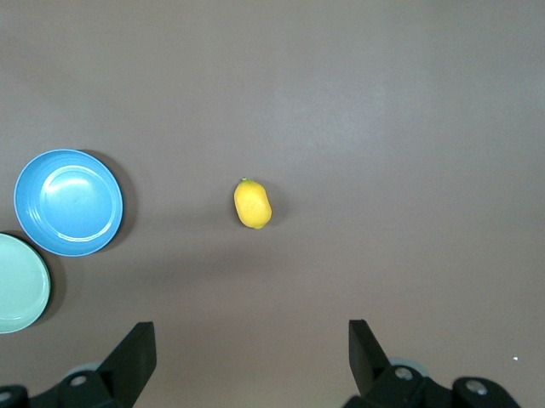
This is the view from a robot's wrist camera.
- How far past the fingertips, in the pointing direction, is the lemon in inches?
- About 15.7 in.
